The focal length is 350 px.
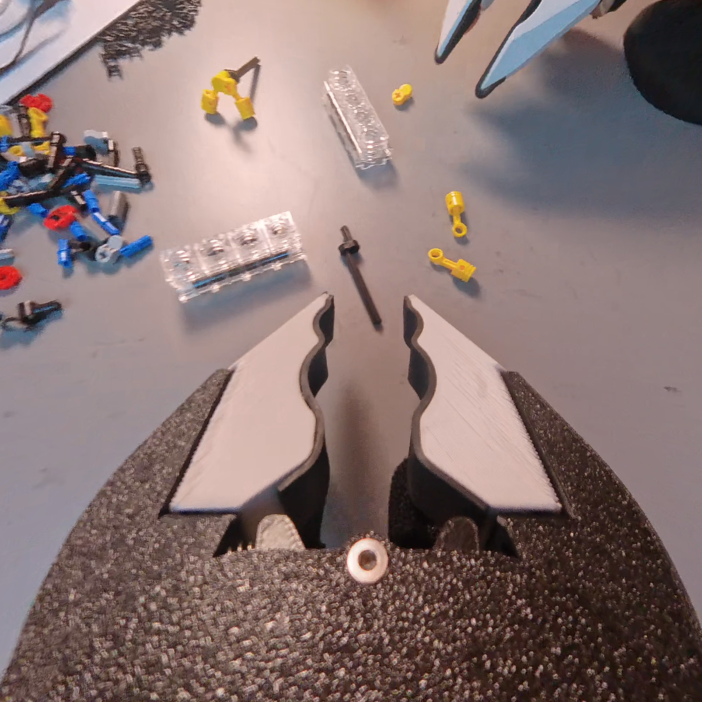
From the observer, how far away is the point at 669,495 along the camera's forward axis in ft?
0.495

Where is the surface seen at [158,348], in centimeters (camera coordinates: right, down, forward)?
(-9.0, -0.2, 17.5)

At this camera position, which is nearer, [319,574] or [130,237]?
[319,574]

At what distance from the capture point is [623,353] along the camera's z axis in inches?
6.80

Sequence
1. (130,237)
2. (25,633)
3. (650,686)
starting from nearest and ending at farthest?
1. (650,686)
2. (25,633)
3. (130,237)

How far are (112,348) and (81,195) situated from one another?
93 millimetres

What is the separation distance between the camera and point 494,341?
175 mm

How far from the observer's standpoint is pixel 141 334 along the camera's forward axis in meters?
0.177

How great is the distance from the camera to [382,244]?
0.195 m

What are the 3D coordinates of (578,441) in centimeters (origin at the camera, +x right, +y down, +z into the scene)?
(4.9, 1.9, 7.3)

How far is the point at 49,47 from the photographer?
0.237 m

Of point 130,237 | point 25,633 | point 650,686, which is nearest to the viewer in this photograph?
point 650,686

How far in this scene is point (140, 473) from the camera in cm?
7.2

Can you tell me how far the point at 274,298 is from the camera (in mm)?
184

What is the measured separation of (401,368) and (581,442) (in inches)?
4.02

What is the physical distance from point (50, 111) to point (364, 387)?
0.259m

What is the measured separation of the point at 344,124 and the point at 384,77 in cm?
7.0

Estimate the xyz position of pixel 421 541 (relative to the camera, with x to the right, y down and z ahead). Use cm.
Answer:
(3.0, 7.8, 14.7)

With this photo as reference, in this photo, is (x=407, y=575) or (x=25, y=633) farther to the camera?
(x=25, y=633)

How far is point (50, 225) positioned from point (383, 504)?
21.6cm

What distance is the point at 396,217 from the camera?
201 millimetres

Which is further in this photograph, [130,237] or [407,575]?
[130,237]

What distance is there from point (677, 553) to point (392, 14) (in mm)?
385
